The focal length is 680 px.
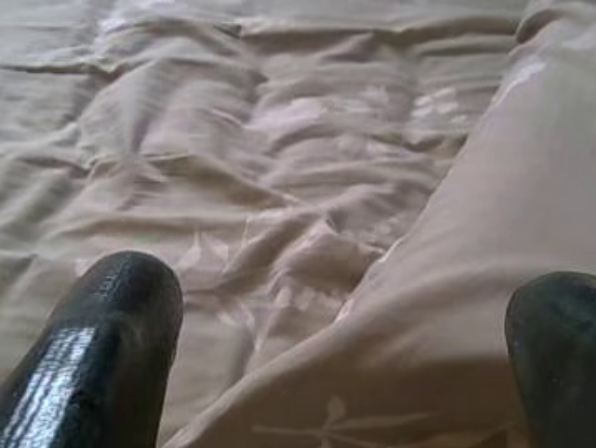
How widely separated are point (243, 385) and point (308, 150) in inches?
10.61

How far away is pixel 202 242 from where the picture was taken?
47.4cm

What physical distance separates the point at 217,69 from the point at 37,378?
1.947 ft

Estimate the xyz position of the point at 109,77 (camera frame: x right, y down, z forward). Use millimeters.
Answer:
(-171, -132, 615)

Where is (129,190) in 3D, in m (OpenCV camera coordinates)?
(-0.128, -0.025, 0.510)

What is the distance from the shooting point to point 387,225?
499mm

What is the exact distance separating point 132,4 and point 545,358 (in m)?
0.692

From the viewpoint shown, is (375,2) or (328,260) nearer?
(328,260)

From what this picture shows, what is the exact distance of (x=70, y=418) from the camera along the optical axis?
6.1 centimetres

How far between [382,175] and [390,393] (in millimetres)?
245

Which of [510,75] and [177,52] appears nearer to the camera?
[510,75]

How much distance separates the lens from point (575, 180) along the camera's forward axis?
0.376 meters

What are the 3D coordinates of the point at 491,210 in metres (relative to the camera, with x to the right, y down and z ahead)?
(0.104, -0.007, 0.364)

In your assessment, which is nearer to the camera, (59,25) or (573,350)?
(573,350)

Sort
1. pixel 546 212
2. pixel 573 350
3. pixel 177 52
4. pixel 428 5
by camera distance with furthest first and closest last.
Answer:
pixel 428 5 > pixel 177 52 > pixel 546 212 > pixel 573 350

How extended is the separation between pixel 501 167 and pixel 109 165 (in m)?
0.298

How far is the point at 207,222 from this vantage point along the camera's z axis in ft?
1.600

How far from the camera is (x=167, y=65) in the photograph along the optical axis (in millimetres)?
630

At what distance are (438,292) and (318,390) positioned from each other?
79 mm

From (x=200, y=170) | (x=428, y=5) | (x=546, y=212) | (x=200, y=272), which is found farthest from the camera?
(x=428, y=5)

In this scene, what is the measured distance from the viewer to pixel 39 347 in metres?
0.073

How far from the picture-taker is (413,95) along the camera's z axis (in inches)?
24.78

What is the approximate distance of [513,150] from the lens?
415mm
